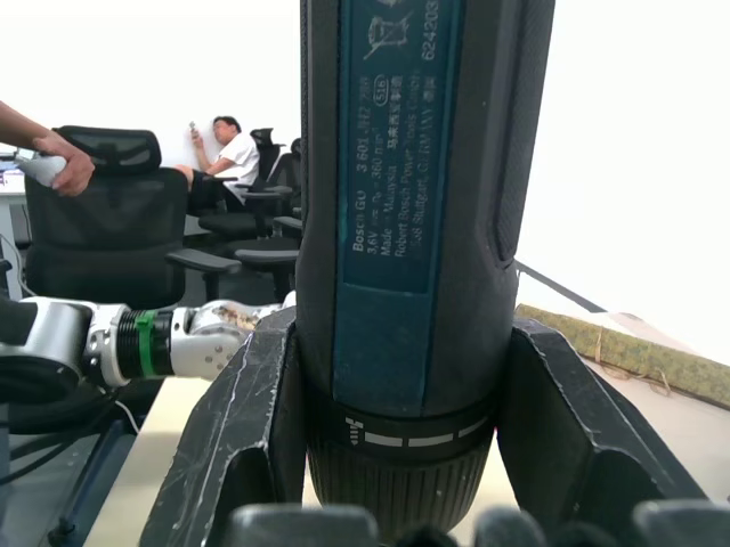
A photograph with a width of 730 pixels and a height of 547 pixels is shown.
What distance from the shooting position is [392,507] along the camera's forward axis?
80mm

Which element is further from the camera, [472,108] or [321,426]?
[321,426]

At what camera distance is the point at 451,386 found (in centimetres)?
7.0

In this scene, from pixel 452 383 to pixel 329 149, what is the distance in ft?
0.129

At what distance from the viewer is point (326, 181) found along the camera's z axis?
0.205ft

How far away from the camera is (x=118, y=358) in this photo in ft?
1.169

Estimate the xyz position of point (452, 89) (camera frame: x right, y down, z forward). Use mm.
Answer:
(10, -24, 56)

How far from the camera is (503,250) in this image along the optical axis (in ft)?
0.211

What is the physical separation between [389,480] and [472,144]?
0.057m

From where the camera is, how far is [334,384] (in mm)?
72

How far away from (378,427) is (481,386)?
1.8 centimetres

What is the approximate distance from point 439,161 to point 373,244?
0.047ft

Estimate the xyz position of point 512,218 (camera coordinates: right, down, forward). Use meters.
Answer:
(0.020, -0.008, 0.063)

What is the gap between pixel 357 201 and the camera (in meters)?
0.061

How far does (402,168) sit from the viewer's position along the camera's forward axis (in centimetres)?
5.9

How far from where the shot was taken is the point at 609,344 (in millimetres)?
642

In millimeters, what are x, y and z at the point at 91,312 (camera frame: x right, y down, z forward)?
(-232, 30, 369)

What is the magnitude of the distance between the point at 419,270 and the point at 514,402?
3.3 centimetres
